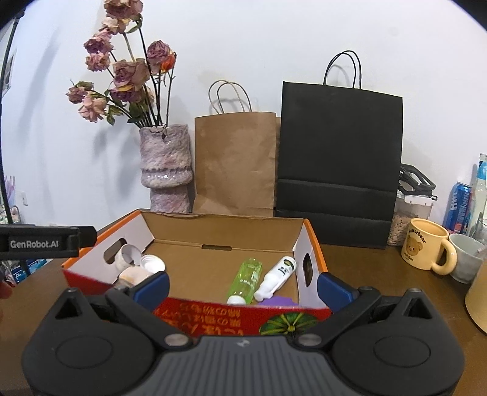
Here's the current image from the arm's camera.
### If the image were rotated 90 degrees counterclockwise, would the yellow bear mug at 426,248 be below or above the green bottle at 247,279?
above

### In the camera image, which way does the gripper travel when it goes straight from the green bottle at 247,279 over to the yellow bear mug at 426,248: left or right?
right

